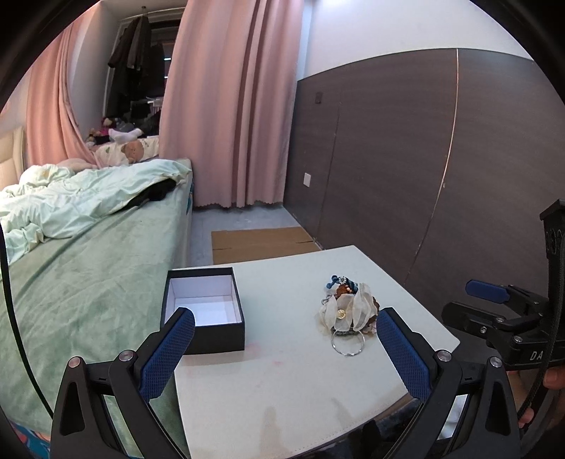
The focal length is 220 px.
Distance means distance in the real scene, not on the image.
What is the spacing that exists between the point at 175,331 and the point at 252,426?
0.183 metres

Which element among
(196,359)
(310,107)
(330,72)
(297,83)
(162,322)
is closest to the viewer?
(162,322)

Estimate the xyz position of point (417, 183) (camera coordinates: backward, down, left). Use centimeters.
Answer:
(-67.9, -23.0, -49.9)

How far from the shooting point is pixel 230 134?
4.741 feet

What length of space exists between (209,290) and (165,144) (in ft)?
5.087

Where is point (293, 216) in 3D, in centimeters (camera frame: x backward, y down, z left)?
(-182.2, -24.5, -7.7)

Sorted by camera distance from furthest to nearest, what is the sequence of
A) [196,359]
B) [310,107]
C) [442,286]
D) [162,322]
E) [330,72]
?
[310,107], [330,72], [442,286], [196,359], [162,322]

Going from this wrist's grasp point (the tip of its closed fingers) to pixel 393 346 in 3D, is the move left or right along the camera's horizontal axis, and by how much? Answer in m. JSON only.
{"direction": "right", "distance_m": 0.050}

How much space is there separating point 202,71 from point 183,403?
1810 mm

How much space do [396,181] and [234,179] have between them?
1259 mm

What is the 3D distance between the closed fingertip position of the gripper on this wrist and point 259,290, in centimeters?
25.5

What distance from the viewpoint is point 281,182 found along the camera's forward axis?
1.822 metres

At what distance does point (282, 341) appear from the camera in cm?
28.8

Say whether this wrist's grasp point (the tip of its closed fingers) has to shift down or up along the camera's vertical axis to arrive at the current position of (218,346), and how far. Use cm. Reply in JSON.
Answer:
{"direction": "down", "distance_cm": 9.4}

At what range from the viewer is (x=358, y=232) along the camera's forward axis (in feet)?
3.444

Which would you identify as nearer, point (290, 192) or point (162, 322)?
point (162, 322)

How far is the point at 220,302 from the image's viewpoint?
13.14 inches

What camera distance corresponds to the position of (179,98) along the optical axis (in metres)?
1.222

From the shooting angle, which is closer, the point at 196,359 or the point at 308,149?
the point at 196,359

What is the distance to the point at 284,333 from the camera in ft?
0.991

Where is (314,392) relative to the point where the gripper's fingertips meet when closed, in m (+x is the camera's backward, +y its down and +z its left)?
(-0.090, 0.145, -0.037)

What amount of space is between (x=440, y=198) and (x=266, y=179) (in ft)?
4.608

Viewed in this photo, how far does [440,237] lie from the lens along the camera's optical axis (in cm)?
60.8

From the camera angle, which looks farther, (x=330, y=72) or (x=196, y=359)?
(x=330, y=72)

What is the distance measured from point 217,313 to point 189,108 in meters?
1.611

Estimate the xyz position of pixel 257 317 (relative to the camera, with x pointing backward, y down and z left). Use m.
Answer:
(-0.323, 0.112, 0.042)

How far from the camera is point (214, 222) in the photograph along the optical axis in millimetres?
1594
